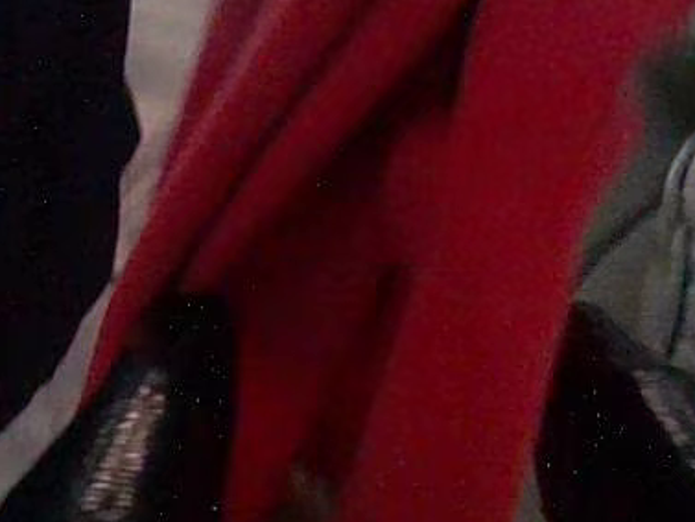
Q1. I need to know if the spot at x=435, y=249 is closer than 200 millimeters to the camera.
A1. Yes.

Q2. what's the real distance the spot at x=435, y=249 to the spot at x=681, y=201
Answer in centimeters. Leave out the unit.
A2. 22.4

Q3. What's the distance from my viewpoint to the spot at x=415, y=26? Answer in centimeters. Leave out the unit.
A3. 7.5

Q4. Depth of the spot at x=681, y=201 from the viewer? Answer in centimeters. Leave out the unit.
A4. 26.7

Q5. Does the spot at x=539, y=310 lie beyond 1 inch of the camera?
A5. Yes.

